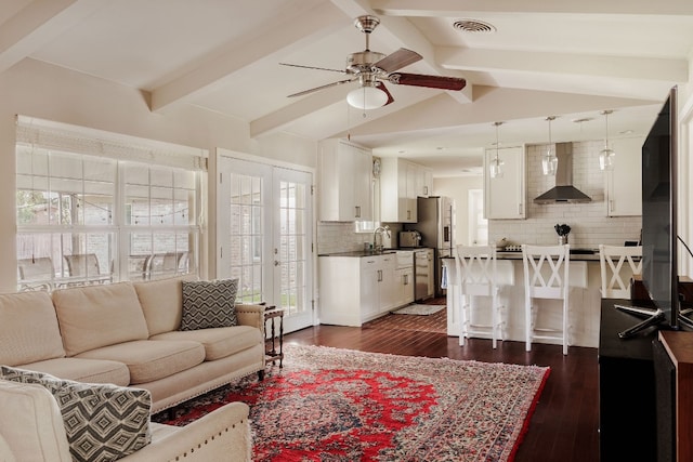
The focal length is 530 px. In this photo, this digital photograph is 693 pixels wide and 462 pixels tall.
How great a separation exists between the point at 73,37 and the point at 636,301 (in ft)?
13.2

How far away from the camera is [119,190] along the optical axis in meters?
4.32

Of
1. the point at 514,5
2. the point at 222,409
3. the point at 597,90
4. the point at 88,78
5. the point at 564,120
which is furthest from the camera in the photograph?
the point at 564,120

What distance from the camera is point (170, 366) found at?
3.37 meters

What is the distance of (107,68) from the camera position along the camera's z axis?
4.02 meters

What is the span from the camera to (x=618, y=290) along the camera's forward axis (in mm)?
5008

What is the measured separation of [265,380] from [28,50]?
2.87 metres

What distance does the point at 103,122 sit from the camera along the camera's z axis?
4137 millimetres

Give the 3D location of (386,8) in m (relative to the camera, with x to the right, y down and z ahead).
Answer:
(0.27, -1.50, 3.55)

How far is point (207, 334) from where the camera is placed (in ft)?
12.8

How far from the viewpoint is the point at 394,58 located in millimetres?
3154

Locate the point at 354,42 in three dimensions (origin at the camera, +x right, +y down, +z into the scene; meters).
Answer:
(0.07, -1.59, 4.46)

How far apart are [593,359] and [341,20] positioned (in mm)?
3731

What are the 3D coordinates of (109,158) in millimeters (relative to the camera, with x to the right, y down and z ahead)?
(-1874, -575, 4188)

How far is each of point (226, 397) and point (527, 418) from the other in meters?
2.10

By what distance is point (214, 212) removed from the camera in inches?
206

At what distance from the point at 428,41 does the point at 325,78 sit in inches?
43.8

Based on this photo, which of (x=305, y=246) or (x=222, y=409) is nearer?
(x=222, y=409)

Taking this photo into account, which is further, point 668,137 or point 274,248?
point 274,248

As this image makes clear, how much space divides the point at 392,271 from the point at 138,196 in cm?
427

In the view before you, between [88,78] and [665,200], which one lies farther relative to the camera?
[88,78]

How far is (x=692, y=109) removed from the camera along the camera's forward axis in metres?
3.82

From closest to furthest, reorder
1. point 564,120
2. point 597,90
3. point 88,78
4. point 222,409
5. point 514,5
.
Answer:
point 222,409, point 514,5, point 88,78, point 597,90, point 564,120
